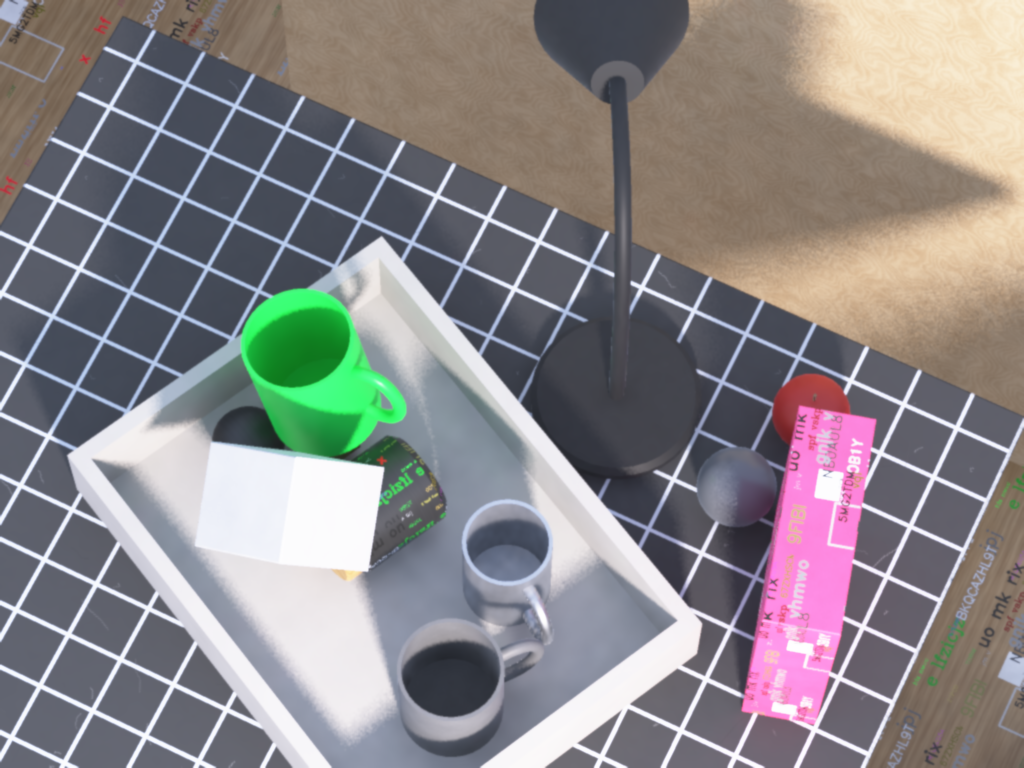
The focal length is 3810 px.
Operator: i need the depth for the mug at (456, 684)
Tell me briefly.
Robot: Approximately 2.92 m.
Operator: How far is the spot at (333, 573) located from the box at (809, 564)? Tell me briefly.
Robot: About 0.42 m.
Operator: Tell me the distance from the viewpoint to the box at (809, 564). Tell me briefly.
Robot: I'd say 2.72 m.
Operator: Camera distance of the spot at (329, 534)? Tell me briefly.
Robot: The spot at (329, 534) sits about 2.81 m away.
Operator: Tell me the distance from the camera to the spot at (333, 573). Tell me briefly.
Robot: That's 2.95 m.
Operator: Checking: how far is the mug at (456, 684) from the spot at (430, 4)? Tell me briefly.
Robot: ~0.81 m
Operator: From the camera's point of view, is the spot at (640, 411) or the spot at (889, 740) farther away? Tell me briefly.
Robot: The spot at (889, 740), I'd say.
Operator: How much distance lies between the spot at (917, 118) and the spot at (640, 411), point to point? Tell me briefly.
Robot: Best guess: 0.43 m.
